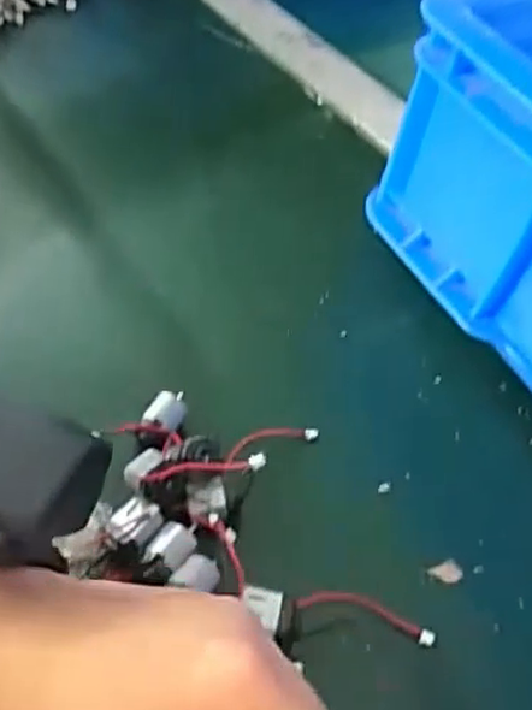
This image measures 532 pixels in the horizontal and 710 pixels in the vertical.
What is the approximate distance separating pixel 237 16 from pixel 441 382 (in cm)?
32.7

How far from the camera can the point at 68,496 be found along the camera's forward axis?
7.64 inches

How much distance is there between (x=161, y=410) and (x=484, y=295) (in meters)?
0.159

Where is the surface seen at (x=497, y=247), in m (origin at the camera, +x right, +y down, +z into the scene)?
(0.101, -0.049, 0.367)

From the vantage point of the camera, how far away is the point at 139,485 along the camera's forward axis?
32.1 centimetres

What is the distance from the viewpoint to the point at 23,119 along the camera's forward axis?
1.649ft

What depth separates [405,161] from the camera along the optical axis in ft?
1.299

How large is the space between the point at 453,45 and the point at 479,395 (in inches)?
6.27

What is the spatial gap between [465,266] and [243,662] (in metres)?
0.248

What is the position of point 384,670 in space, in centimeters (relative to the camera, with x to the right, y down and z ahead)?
(4.3, 11.7, 31.2)

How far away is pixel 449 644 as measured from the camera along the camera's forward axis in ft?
1.069

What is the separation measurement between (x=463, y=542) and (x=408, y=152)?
181mm

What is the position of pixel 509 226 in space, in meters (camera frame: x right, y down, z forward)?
(0.103, -0.056, 0.354)

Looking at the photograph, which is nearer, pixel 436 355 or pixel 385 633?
pixel 385 633

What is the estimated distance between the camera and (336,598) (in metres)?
0.328

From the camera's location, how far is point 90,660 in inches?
7.45

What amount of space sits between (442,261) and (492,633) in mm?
169

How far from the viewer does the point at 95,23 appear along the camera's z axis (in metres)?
0.546

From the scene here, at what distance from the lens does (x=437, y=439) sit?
14.91 inches
